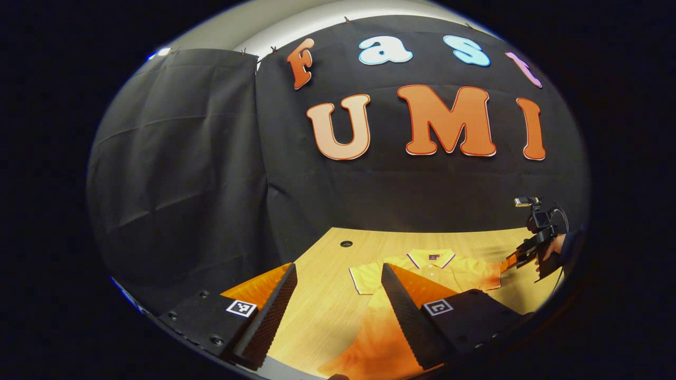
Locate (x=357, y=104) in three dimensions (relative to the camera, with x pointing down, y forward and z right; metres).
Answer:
(-0.438, 0.629, 0.084)

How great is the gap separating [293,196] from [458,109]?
2.954 feet

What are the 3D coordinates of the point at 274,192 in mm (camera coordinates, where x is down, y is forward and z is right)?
(-7, 870, -347)

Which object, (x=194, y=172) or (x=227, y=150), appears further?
(x=227, y=150)

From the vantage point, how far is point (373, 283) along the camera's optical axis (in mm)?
432

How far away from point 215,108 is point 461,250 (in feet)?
4.300

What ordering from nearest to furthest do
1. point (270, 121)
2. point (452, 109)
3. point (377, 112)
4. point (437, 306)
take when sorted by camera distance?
point (437, 306)
point (452, 109)
point (377, 112)
point (270, 121)

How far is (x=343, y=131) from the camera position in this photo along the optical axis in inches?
27.94

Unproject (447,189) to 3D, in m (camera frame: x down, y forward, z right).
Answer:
(-0.021, 0.619, 0.467)

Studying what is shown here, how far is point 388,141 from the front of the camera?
0.655 meters

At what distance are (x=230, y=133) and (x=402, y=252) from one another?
999mm

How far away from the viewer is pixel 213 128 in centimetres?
59.5

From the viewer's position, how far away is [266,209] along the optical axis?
35.04 inches

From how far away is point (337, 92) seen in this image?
642mm

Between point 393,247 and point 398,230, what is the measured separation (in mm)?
154

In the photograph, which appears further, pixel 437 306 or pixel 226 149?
pixel 226 149

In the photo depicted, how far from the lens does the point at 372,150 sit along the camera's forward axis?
704mm

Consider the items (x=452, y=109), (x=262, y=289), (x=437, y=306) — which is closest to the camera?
(x=437, y=306)

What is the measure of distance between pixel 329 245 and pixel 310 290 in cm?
29.2

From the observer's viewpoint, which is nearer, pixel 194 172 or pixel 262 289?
pixel 262 289

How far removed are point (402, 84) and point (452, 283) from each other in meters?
0.811

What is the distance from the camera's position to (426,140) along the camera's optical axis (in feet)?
1.872

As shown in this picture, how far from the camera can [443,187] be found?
62.4cm
